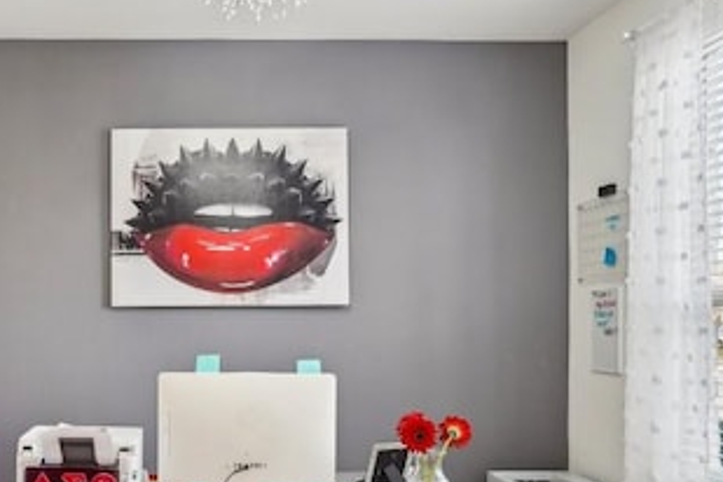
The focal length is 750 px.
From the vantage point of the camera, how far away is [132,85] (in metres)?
3.73

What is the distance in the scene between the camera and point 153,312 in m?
3.64

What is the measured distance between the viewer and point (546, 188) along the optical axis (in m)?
4.11

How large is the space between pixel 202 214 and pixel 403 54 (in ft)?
4.33

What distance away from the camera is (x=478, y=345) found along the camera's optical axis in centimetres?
397

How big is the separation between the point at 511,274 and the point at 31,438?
103 inches

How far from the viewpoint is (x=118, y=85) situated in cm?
372

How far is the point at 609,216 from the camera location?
374 cm

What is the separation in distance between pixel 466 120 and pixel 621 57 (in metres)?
0.73

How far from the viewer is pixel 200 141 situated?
12.2ft

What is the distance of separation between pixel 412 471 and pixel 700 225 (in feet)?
4.61

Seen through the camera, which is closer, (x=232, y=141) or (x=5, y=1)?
(x=5, y=1)

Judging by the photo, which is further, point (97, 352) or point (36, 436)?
point (97, 352)

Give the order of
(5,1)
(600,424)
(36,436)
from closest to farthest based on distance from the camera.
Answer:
(36,436) < (5,1) < (600,424)

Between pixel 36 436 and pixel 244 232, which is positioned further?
pixel 244 232

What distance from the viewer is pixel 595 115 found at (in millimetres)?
3908

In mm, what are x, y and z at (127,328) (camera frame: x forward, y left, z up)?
(3613, 1179, -440)

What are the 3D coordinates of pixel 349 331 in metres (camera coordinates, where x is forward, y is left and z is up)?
(3.84, 0.07, -0.46)

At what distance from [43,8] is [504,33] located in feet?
7.35

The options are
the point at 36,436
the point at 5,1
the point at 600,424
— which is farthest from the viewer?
the point at 600,424

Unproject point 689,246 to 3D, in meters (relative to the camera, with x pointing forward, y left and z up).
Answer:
(3.05, -1.17, -0.03)

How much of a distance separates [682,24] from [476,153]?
1144mm

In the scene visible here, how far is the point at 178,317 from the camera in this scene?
367 cm
